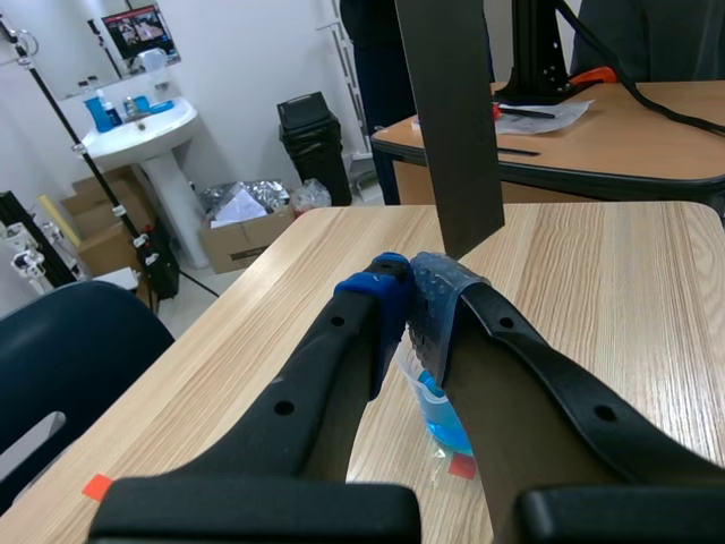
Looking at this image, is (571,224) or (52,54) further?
(52,54)

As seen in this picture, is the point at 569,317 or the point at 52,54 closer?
the point at 569,317

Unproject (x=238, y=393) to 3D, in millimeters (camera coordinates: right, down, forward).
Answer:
(-133, 119, 464)

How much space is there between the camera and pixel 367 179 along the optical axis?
2697 millimetres

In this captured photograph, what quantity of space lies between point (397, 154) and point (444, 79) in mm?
846

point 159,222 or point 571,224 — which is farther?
point 159,222

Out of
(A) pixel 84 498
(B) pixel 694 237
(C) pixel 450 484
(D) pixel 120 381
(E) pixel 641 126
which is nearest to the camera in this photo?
(C) pixel 450 484

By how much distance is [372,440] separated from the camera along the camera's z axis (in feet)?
1.244

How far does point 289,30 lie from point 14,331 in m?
2.101

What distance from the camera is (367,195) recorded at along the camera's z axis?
101.78 inches

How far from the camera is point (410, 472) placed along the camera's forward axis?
0.347 meters

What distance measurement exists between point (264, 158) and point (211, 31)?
66.2 centimetres

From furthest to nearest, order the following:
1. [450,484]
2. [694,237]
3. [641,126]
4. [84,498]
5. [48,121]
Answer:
1. [48,121]
2. [641,126]
3. [694,237]
4. [84,498]
5. [450,484]

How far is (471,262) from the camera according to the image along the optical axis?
1.816ft

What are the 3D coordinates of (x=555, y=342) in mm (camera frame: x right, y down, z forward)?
(178, 59, 418)

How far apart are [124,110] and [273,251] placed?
210.0cm

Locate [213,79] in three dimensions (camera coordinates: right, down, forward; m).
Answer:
(-0.785, -1.030, 2.276)

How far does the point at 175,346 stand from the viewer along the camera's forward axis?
56.2 centimetres

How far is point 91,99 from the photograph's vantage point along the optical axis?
2.155 meters

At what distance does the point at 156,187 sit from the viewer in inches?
88.86

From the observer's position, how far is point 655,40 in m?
1.327

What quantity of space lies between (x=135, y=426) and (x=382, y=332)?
1.500 feet

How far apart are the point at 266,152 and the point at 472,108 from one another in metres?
2.496
